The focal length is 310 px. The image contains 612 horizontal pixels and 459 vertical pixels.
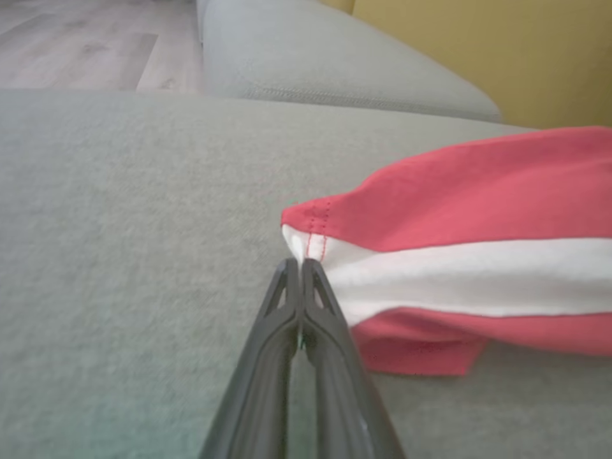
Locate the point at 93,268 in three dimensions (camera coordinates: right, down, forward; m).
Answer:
(-0.083, 0.015, 0.118)

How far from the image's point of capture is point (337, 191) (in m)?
0.184

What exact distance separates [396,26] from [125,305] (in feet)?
4.036

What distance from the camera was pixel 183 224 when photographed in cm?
14.3

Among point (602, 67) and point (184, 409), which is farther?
point (602, 67)

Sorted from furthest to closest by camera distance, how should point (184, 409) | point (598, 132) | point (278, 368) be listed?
point (598, 132)
point (184, 409)
point (278, 368)

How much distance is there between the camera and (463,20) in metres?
0.786

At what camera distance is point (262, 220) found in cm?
15.4

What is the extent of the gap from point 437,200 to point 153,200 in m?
0.136

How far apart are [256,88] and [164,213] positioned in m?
0.392

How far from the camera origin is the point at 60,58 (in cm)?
130.2

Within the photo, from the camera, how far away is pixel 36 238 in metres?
0.123

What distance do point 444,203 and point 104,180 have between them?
6.66 inches

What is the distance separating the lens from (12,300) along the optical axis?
10.2cm

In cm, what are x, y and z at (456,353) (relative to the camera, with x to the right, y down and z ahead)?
(5.5, 4.5, 11.2)

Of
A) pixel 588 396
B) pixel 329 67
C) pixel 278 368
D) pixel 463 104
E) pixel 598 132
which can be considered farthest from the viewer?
pixel 463 104

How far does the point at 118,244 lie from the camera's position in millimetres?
128

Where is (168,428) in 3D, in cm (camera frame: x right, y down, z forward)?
(-4.0, 5.7, 8.5)

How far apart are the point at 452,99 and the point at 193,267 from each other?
23.71 inches

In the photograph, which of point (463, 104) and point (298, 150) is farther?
point (463, 104)

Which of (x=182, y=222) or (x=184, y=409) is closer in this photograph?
(x=184, y=409)

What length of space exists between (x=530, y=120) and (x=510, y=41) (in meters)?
0.185

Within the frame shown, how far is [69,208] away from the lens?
5.44 inches
